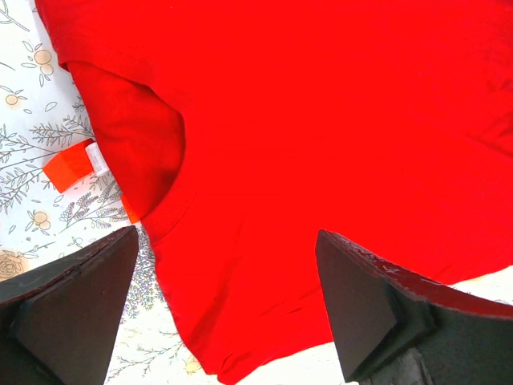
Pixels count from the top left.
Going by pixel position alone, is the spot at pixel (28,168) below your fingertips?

No.

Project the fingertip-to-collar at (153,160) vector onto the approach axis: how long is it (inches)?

Approximately 4.6 inches.

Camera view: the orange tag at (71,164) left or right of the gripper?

Left.

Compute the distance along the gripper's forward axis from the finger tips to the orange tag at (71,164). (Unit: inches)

Approximately 4.4 inches.

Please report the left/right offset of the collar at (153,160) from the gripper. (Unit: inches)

Left by 2.3 inches.

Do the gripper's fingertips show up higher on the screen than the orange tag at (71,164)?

No.

